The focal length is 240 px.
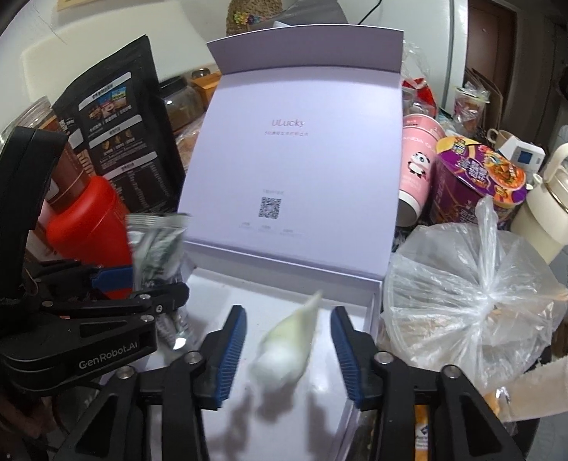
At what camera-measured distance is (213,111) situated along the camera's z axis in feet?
0.83

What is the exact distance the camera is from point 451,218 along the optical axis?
0.23 m

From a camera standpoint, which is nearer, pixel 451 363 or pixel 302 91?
pixel 451 363

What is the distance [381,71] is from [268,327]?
0.30 m

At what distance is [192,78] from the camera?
34.8cm

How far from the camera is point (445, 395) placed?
0.154 feet

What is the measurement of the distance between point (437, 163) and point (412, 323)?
8.04 inches

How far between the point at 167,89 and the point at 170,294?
0.34 meters

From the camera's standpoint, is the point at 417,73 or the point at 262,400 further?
the point at 417,73

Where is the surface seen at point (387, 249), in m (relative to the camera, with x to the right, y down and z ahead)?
(0.085, 0.015, 0.183)

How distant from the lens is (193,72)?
1.079 ft

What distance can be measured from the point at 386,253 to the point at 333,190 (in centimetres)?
7.0

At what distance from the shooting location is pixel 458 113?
1.271 ft

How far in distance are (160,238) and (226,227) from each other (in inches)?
3.54

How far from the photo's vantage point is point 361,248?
0.620ft

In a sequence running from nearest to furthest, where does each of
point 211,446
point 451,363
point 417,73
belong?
1. point 451,363
2. point 211,446
3. point 417,73

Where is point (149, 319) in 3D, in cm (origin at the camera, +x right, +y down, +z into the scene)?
(-6.6, 4.2, 9.7)

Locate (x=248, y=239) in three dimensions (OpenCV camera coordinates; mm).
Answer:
(-33, 9, 218)

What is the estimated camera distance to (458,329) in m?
0.11

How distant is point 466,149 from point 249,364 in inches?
14.12

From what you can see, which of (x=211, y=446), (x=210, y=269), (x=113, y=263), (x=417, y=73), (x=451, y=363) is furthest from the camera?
(x=417, y=73)

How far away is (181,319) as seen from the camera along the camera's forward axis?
6.41 inches

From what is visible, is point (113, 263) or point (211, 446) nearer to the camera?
point (211, 446)
